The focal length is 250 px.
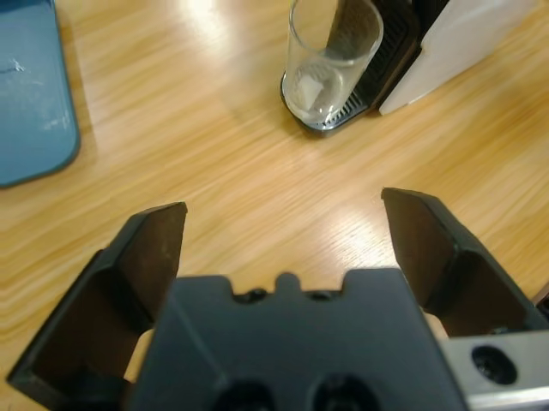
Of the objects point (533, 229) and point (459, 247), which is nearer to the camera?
point (459, 247)

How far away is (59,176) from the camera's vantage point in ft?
0.844

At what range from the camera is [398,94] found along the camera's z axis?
262 mm

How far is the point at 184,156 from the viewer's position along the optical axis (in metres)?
0.275

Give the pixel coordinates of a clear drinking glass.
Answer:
(333, 61)

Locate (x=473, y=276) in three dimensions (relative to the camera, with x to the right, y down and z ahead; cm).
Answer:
(5.8, 1.6, 7.6)

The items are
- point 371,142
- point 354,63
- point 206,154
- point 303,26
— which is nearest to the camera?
point 354,63

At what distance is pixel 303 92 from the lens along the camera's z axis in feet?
0.755

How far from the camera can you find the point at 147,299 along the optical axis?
8.9 cm

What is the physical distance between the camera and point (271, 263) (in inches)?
10.45

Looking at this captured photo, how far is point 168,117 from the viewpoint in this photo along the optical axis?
28.0 centimetres

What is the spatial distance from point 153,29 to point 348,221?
1.047 ft

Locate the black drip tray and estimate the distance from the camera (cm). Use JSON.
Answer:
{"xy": [377, 86], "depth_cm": 25.3}

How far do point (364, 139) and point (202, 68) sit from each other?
205 mm

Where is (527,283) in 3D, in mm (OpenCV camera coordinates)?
(287, 72, 290)

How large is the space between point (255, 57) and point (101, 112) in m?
0.183

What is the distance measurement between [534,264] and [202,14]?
1.639ft

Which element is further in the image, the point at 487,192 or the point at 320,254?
the point at 487,192

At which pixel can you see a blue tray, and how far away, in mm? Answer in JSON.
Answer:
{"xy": [31, 94], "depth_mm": 264}

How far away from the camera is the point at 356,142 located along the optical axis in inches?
11.78
